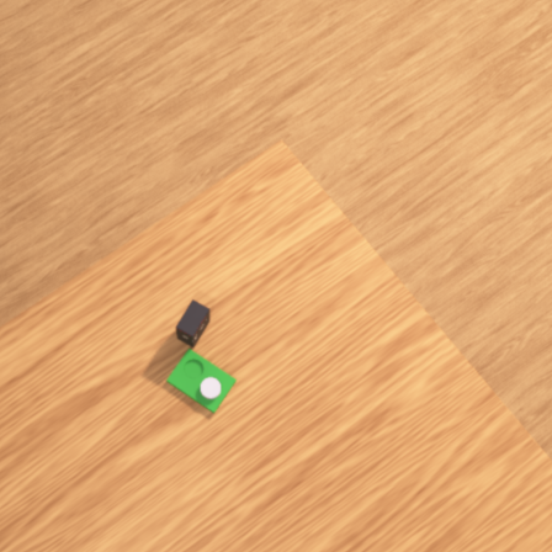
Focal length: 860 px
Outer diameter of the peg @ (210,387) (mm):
24
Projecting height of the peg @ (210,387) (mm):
9
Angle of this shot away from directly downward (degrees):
19
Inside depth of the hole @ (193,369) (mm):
4
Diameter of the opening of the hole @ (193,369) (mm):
24
